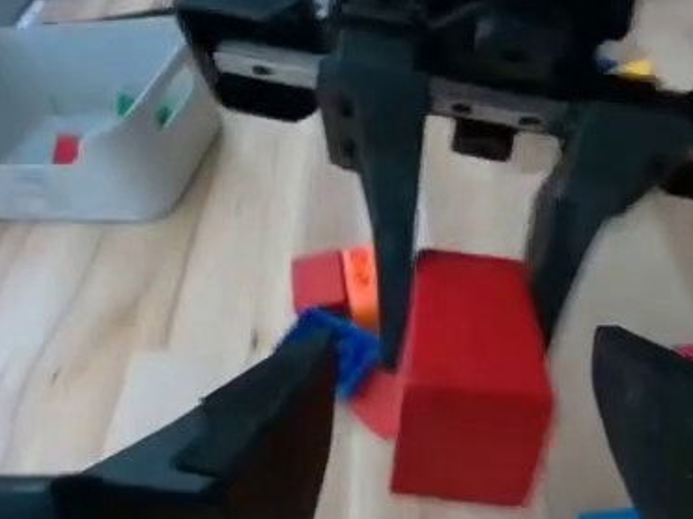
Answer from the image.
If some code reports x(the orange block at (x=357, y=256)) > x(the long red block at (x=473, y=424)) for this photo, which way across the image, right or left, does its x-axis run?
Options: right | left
left
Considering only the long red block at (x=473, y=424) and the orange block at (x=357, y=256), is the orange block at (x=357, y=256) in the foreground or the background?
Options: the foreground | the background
the background
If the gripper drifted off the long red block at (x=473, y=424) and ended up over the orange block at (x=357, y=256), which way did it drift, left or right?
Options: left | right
left
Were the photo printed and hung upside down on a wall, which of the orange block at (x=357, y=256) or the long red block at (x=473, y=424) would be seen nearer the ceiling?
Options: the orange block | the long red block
the long red block
